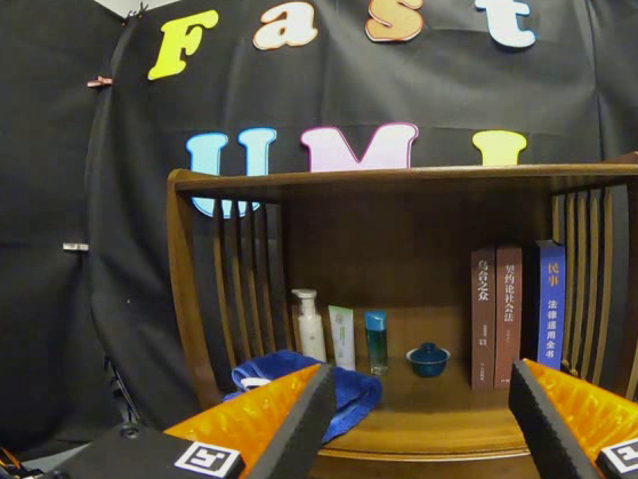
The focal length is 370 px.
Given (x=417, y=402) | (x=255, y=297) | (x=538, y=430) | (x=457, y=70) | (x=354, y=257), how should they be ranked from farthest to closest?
(x=457, y=70) > (x=354, y=257) > (x=255, y=297) > (x=417, y=402) > (x=538, y=430)

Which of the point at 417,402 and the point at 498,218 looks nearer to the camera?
the point at 417,402

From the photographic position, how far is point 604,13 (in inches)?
32.40

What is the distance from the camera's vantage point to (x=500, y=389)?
50.2 centimetres

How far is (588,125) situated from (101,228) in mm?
1767

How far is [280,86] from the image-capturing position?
117.9 centimetres

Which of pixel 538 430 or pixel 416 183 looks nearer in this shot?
pixel 538 430

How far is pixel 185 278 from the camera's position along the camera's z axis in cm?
44.4

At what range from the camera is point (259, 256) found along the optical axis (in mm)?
683

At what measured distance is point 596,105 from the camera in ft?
2.978

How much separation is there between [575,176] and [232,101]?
1.151 metres

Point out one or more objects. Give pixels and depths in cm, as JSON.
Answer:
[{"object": "small teal bottle", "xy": [376, 342], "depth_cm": 63.0}, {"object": "counter", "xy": [425, 408], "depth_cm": 48.8}, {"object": "small dark blue bowl", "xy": [427, 359], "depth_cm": 57.7}, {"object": "blue cloth", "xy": [352, 393], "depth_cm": 48.1}, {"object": "white pump bottle", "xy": [308, 326], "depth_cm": 65.7}, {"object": "wooden hutch", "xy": [413, 180], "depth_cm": 37.4}]

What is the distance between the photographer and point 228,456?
0.075 metres

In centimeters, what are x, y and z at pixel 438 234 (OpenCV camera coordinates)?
(22.6, -0.9, 68.3)

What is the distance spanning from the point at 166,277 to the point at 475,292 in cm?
107.8

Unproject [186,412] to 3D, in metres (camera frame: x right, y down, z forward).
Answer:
(-0.584, 0.779, 1.292)

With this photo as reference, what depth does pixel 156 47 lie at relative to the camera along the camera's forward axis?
126.4cm

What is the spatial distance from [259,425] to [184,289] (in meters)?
0.369
